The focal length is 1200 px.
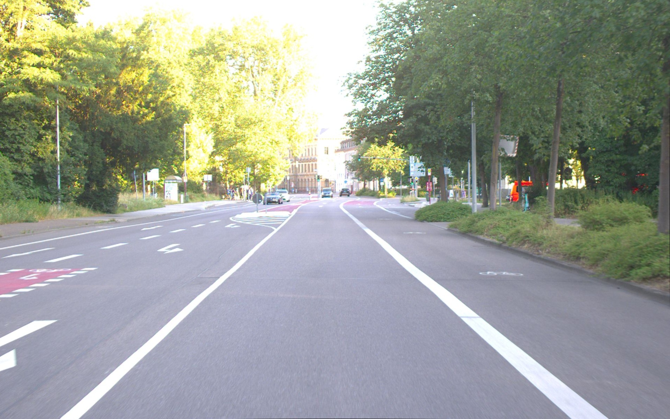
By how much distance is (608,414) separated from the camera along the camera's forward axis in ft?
26.6

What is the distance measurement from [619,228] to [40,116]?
45763 millimetres

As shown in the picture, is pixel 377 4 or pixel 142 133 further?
pixel 142 133

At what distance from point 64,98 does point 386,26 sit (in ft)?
65.3

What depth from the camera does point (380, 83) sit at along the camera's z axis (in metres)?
61.9

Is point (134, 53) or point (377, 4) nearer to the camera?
point (377, 4)

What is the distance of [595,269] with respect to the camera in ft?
70.6

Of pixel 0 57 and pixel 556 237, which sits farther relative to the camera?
pixel 0 57

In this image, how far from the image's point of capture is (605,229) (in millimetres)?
24425

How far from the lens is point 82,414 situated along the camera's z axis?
7858 millimetres

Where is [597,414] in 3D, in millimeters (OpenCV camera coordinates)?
(1781, 1396, 8029)

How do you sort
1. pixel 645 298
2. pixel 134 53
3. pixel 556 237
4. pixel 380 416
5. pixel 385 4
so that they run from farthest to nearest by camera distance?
pixel 134 53 > pixel 385 4 > pixel 556 237 > pixel 645 298 > pixel 380 416

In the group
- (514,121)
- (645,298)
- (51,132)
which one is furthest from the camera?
(51,132)

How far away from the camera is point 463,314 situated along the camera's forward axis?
1418 centimetres

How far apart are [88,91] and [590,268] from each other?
54580mm

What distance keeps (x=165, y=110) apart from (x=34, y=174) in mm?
11226

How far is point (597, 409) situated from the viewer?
8.21m

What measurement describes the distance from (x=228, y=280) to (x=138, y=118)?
177 feet

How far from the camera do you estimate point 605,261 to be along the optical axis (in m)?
21.8

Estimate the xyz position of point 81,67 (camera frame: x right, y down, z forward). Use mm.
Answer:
(-13198, -7206, 62835)

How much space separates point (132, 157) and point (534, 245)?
50016 millimetres

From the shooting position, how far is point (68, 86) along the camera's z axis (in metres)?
70.6

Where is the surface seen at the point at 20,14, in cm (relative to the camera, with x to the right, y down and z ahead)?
(-1685, -1020, 6457)
